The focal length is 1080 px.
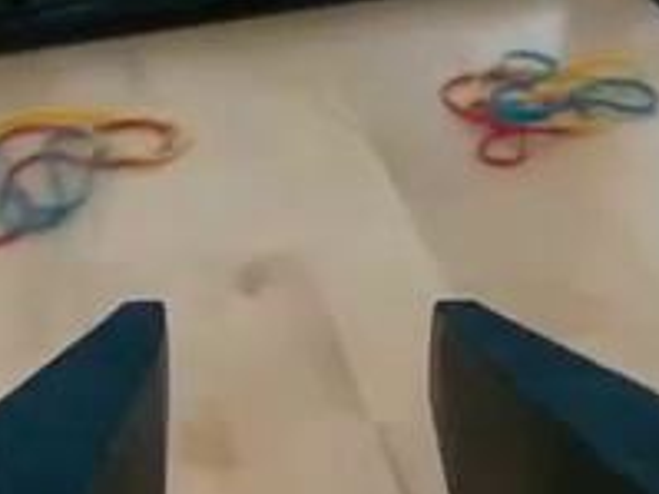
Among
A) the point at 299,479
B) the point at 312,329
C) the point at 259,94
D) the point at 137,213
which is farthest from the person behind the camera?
the point at 259,94

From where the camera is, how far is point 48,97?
0.530m

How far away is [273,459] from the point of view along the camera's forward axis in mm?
351

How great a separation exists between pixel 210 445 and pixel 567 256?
16.2cm

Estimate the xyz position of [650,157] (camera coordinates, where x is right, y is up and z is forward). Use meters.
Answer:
(0.136, 0.039, 0.478)

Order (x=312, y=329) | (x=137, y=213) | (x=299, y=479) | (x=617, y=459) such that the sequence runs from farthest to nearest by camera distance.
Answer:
(x=137, y=213) → (x=312, y=329) → (x=299, y=479) → (x=617, y=459)

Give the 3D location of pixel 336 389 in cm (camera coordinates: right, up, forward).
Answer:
(0.1, -4.8, 37.5)

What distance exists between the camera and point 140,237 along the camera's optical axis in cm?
44.2

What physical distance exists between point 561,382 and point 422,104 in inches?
17.21

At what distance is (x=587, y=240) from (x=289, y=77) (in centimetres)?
17.8

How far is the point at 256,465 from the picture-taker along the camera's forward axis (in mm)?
349

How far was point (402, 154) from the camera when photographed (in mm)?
484

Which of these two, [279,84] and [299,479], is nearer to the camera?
[299,479]

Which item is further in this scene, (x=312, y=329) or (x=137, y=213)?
(x=137, y=213)

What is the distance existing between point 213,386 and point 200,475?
0.039m

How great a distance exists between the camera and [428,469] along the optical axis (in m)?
0.348

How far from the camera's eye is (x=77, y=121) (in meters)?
0.512

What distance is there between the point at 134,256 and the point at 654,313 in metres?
0.198

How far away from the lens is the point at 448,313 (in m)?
0.107

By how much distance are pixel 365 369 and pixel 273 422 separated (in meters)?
0.039

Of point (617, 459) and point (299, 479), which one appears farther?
point (299, 479)

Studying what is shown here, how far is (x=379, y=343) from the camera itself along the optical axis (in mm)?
392

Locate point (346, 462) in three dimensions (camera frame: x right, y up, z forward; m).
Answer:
(0.004, -0.068, 0.350)
